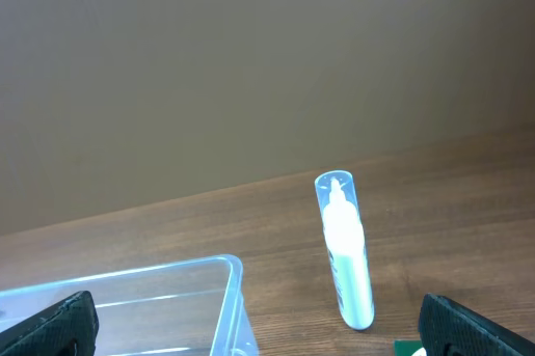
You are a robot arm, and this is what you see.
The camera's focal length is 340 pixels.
- In this image, how far are the gripper's fingertips from the small bottle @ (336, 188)? In m, please. Number only.
= 0.177
- Move the jaws to point at the container @ (174, 322): how far each way? In m, please.
= left: 0.090, down: 0.180
- How far in front of the end effector tip, along its axis, is the container @ (174, 322)? In m, please. Number only.
= 0.165
